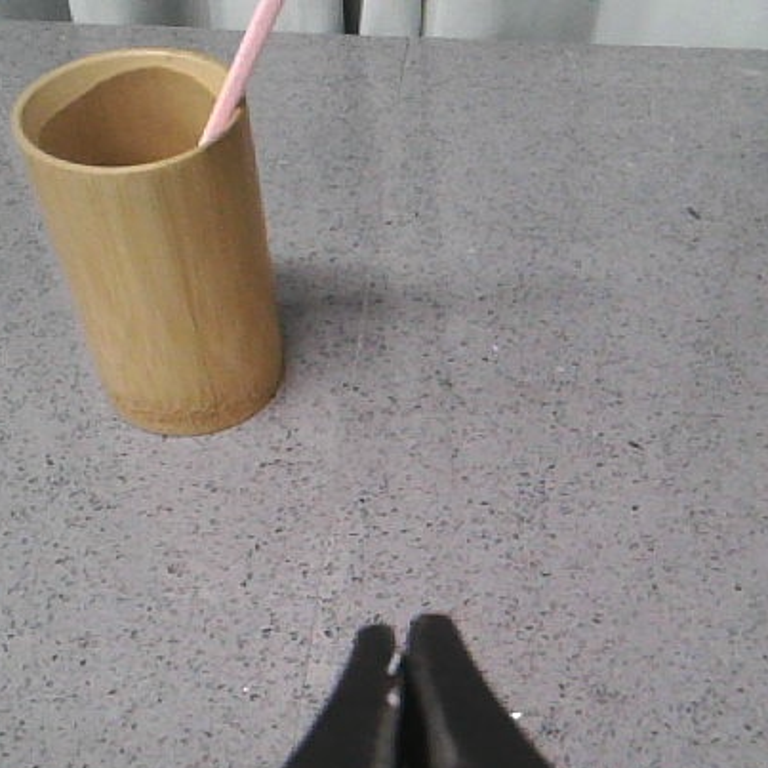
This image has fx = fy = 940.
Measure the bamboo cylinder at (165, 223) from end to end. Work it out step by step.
True size ≈ 14.6 cm
Edge pixels: (107, 54), (234, 423)
Size in pixels = √((234 - 107)² + (423 - 54)²) = 390 px
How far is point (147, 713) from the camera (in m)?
0.310
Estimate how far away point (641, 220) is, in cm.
49.2
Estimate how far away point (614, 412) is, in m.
0.401
